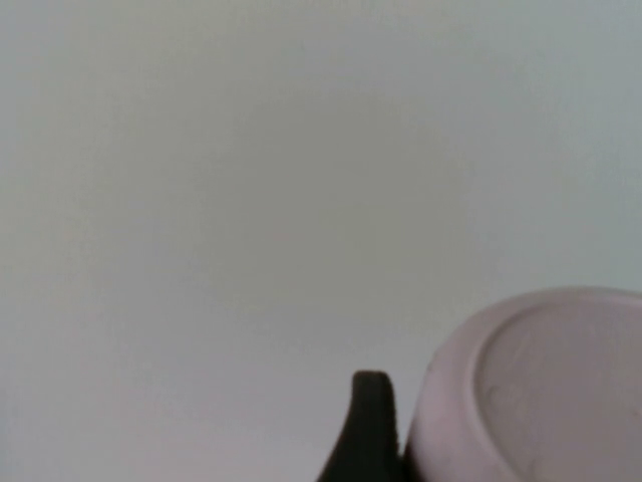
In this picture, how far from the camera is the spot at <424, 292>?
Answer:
About 36.1 centimetres
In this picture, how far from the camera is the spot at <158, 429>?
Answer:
About 37.5 centimetres
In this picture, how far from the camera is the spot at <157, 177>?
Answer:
About 35.7 centimetres
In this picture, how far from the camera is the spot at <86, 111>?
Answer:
About 35.6 centimetres
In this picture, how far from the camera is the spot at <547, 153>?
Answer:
About 35.2 centimetres
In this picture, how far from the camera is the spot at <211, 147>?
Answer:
About 35.0 centimetres
